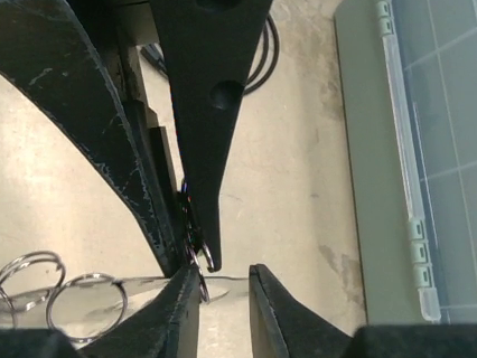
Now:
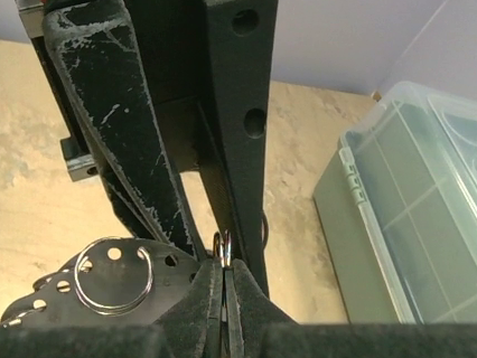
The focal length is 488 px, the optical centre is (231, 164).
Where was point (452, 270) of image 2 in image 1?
[471, 125]
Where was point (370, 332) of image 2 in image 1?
on the gripper
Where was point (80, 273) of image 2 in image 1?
moved
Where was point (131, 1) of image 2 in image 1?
moved
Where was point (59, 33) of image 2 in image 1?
moved
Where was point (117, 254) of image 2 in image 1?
moved
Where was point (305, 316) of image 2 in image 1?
[304, 147]
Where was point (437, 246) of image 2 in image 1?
[460, 97]
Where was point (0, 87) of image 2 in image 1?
out of view
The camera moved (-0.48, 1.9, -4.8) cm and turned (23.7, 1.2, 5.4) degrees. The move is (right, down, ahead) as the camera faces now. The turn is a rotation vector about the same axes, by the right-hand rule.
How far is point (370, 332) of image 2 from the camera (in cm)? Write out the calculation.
Same point in image 1: it moves with the camera, so can't triangulate
Estimated depth ≈ 3.3 cm
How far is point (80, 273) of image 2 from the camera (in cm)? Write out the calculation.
Same point in image 1: it moved, so can't triangulate
Estimated depth ≈ 14.7 cm
